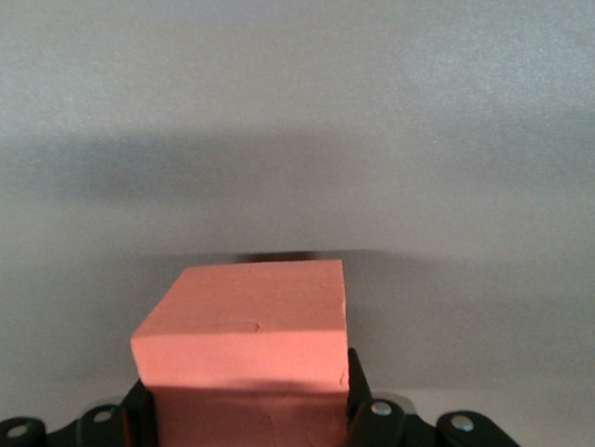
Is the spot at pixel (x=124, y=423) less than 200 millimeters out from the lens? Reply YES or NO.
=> YES
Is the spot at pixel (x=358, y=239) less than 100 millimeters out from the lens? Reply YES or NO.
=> NO
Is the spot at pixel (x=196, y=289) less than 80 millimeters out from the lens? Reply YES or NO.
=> NO
